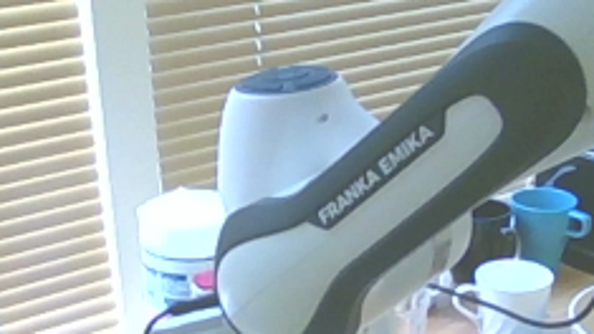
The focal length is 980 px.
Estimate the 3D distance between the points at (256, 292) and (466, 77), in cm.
17.0
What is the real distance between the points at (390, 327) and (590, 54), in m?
0.372
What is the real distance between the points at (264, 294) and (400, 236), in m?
0.091
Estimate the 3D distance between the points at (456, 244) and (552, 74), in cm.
19.9
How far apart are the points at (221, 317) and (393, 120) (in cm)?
27.6
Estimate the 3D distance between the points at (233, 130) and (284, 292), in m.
0.148
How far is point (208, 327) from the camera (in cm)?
70.3
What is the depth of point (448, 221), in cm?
47.6
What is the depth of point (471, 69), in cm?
44.0
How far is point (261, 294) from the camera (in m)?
0.544
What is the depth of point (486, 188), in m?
0.456
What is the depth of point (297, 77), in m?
0.626
